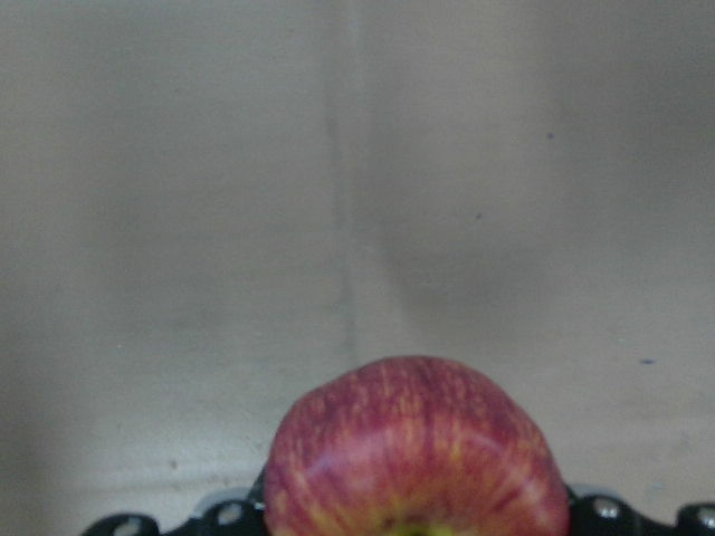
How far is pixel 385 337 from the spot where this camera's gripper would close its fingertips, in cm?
7.6

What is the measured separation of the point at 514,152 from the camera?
228 millimetres

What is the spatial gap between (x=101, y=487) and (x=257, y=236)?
0.443 feet

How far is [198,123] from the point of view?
22.9cm

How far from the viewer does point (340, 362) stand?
23.2 centimetres

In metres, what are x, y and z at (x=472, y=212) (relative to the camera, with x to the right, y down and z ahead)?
(0.050, -0.025, 0.230)

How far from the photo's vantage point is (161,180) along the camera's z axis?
230 mm

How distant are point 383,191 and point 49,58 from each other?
0.523 ft

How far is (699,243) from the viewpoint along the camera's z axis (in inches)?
9.00

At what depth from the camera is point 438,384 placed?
0.123 metres

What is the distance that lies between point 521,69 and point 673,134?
2.86 inches

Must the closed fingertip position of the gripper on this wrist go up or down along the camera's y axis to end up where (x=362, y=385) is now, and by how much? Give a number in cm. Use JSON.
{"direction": "up", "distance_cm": 3.0}

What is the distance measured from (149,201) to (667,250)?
0.231m

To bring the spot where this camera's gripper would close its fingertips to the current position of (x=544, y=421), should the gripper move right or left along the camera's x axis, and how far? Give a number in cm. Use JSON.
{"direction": "right", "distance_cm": 7.1}

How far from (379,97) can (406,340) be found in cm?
10.8

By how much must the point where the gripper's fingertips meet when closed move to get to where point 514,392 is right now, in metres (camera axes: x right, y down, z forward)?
(0.057, -0.003, 0.071)

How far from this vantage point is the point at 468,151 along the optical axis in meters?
0.229

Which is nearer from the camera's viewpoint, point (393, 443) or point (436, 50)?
point (393, 443)

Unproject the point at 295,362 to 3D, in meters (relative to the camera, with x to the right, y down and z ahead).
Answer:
(-0.028, 0.041, 0.232)

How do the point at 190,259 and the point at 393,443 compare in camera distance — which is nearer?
the point at 393,443

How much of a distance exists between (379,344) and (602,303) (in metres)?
0.101

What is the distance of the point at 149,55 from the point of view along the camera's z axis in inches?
8.98

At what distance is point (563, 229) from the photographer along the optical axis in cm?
22.9

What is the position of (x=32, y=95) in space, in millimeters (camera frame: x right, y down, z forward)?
(-145, -78, 229)
